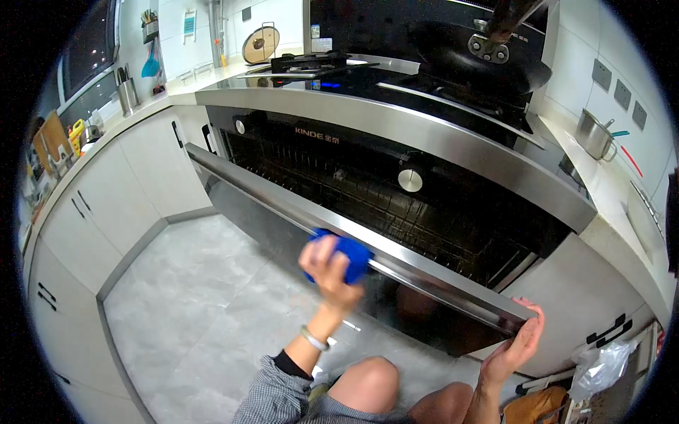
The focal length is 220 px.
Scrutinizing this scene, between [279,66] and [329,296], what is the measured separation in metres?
0.569

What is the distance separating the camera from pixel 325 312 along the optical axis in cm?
34.6

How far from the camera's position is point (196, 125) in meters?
0.680

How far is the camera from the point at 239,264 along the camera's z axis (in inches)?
37.00

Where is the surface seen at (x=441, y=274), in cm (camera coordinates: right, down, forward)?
(11.2, 6.3, 24.8)

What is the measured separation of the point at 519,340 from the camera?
188 mm

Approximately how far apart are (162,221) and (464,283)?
1604 mm

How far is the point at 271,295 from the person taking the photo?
2.924 ft

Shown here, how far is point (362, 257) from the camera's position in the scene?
0.987ft

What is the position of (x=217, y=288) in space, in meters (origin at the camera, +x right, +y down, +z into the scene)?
(-0.604, 0.293, 0.818)

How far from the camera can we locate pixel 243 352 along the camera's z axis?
2.337 feet

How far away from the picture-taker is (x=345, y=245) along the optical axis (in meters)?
0.299

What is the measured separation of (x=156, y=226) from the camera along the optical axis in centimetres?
103.3

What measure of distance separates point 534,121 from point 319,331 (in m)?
0.776

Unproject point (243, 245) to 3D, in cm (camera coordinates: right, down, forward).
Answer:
(-55.0, 11.1, 100.8)

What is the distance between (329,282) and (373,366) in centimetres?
26.9
